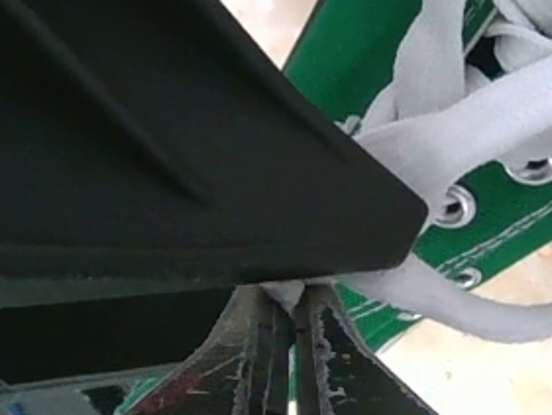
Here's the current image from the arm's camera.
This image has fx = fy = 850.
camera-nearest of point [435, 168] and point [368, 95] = point [435, 168]
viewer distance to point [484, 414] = 25 cm
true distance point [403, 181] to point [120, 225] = 4 cm
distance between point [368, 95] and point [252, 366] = 10 cm
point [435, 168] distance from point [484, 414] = 15 cm
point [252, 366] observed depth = 10 cm
